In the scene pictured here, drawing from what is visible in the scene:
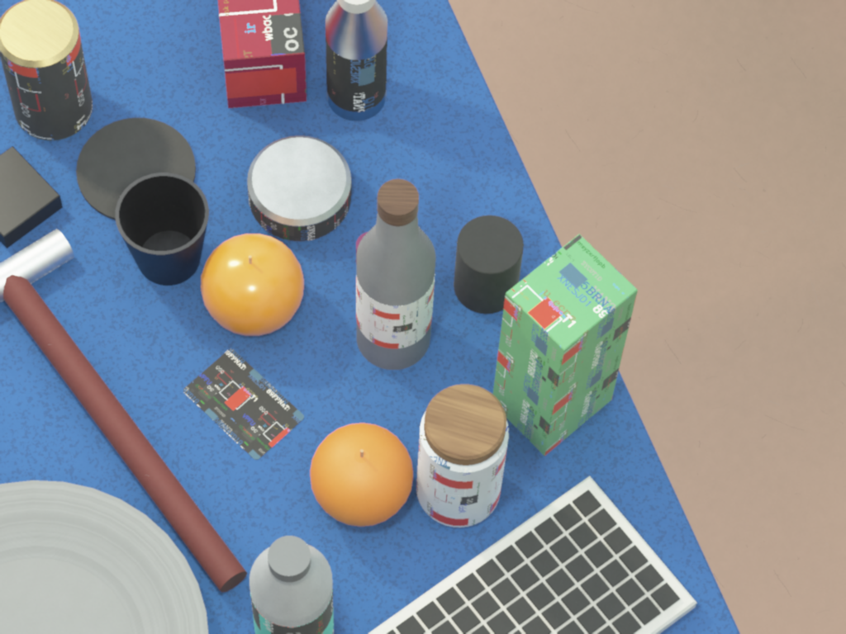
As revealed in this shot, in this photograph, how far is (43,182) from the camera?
6.347ft

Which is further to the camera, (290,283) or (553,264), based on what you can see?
(290,283)

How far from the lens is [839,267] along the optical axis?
2805mm

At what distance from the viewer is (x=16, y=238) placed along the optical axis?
1929 millimetres

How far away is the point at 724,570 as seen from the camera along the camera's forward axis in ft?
8.634

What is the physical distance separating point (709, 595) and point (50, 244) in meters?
0.594

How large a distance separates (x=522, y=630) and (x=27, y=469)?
0.407 m

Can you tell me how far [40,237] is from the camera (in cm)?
193.6

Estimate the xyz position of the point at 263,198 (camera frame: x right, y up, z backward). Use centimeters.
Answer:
(-13.0, 9.6, -191.8)

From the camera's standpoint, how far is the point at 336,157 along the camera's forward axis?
1.937 metres

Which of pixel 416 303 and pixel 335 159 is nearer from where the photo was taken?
pixel 416 303

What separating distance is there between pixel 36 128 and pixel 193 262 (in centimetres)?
18.7

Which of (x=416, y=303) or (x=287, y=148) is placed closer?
(x=416, y=303)

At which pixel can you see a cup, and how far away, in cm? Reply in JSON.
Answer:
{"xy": [163, 226], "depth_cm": 193.2}

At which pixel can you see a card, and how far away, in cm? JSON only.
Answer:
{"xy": [244, 404], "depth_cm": 187.4}

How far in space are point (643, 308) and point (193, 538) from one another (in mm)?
1082

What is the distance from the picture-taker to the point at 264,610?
168.0 centimetres

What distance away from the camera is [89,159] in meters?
1.965

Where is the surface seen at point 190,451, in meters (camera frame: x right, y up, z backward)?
(-0.183, -0.106, -1.856)
